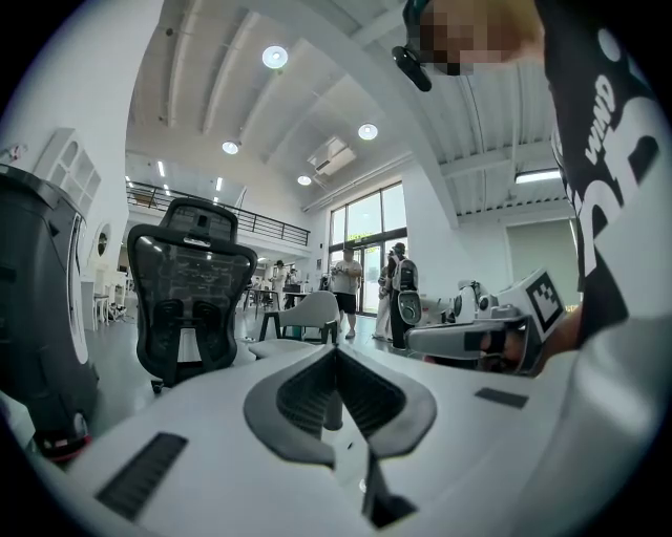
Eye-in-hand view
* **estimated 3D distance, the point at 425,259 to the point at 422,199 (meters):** 1.61
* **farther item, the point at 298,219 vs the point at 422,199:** point at 298,219
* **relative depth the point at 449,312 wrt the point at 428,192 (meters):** -2.32
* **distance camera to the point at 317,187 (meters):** 6.20
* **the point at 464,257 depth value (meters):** 2.91
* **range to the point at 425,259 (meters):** 3.50
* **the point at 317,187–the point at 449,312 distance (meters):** 6.49
